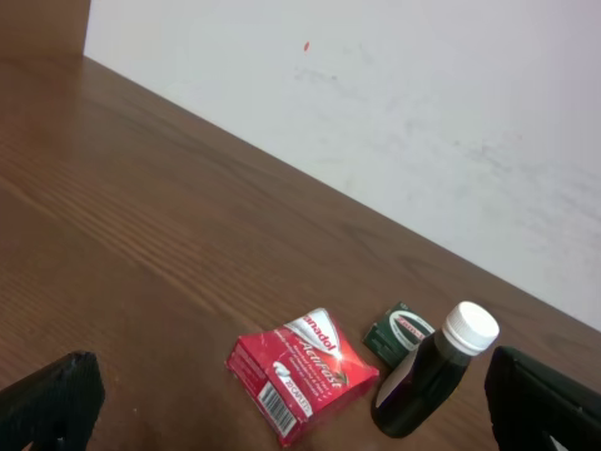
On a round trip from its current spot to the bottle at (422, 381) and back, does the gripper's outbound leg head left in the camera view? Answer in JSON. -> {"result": "no"}
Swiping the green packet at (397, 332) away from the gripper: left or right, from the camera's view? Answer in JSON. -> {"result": "right"}
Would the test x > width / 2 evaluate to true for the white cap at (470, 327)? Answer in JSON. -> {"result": "yes"}
